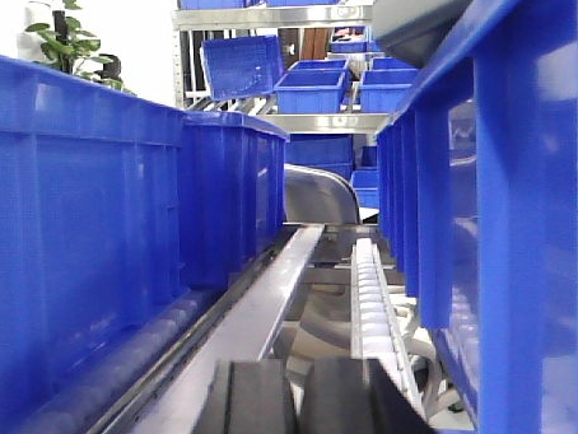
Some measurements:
How far away from the viewer does pixel <43, 105> sit? A rough figure will do.
Answer:
Roughly 30 cm.
what is distance between the roller track @ <378, 302> and pixel <37, 317>
A rough figure will do.
Answer:
Roughly 42 cm.
Is pixel <37, 317> nearer than 10 cm to the camera or not? (yes/no)
Answer:
No.
How long would a straight line from pixel <559, 152> to pixel <509, 288> be? A rough figure will do.
Answer:
Roughly 5 cm.
Tell me how far it is between pixel <43, 105> and pixel <506, 129>. A rough figure will do.
Answer:
Roughly 21 cm.
Find the distance between pixel <113, 148> and pixel <213, 166>. A rough figure will do.
Answer:
Roughly 22 cm.
